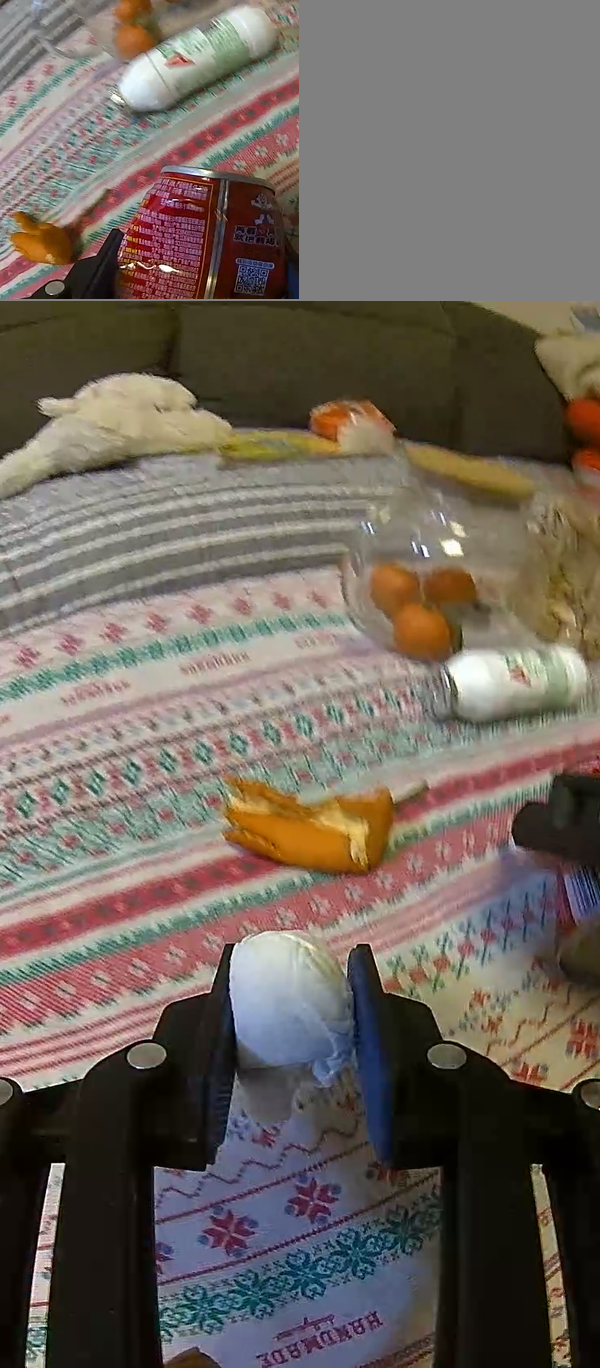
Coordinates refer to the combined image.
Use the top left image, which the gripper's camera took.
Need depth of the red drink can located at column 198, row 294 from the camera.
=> 7.4 centimeters
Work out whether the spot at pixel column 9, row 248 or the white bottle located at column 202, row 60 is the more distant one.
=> the spot at pixel column 9, row 248
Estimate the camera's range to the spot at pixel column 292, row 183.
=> 12.5 centimeters
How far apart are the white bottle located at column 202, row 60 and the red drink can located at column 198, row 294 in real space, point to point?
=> 13.0 centimeters
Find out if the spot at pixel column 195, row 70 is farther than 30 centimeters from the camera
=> no
